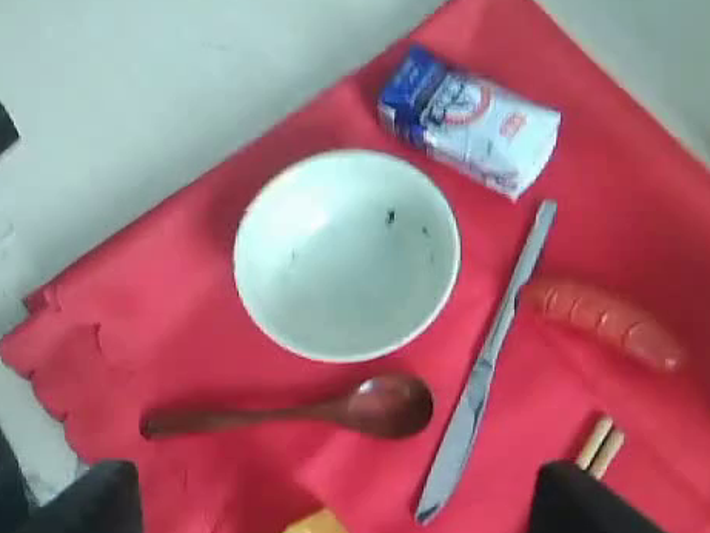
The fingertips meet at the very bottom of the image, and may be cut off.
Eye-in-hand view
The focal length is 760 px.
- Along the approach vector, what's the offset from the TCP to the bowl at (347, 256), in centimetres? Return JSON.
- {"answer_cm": 36}
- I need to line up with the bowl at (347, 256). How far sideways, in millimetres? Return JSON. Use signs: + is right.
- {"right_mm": 12}
